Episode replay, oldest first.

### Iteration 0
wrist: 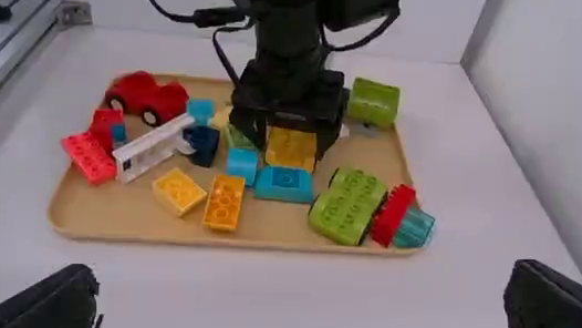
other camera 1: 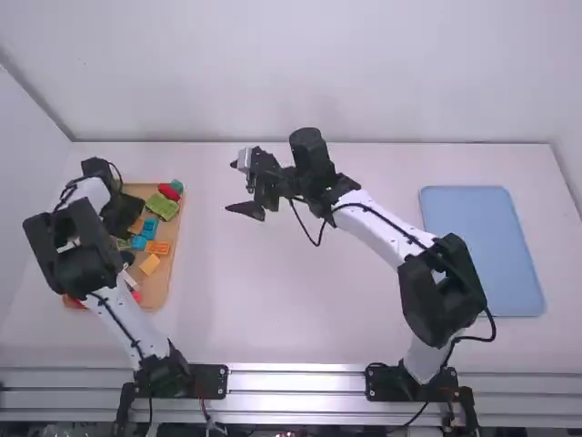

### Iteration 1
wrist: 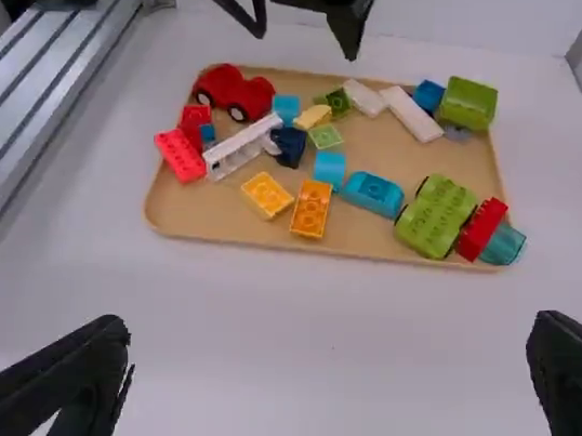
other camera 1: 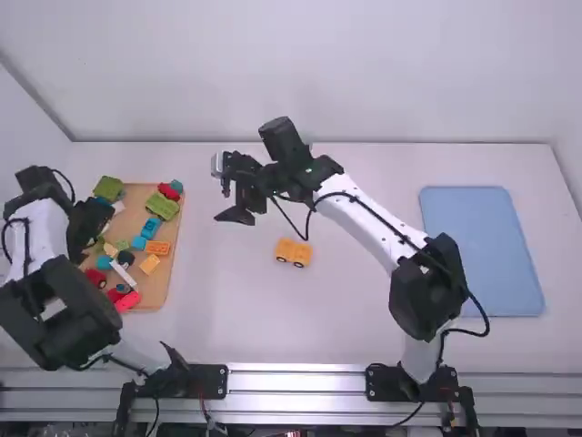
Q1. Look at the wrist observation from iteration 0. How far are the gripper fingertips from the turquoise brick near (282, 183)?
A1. Approx. 37.0cm.

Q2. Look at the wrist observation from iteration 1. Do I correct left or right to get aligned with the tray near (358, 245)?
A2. Right.

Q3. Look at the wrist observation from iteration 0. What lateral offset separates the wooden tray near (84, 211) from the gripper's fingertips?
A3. Left by 21.5cm.

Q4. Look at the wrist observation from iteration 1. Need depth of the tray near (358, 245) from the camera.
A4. Approx. 42.9cm.

